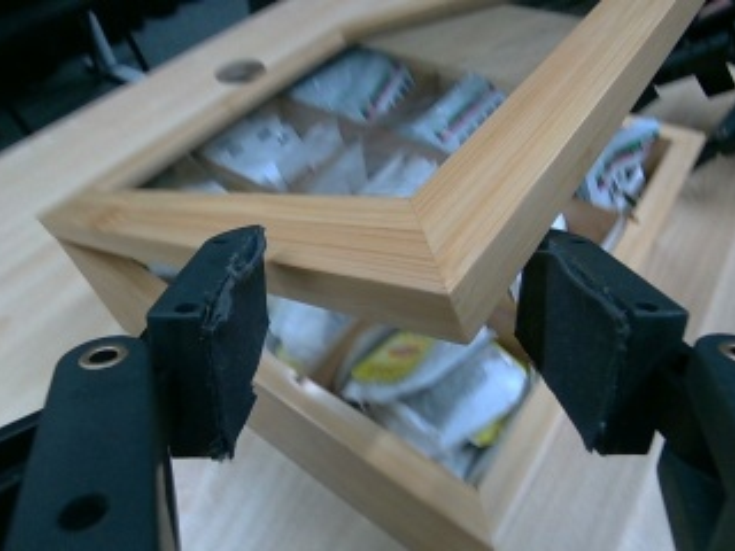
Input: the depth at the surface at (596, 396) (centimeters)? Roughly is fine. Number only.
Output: 8
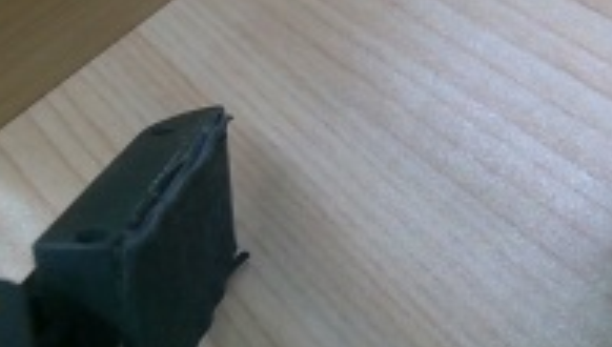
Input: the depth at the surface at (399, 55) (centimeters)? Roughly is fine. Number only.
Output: 12
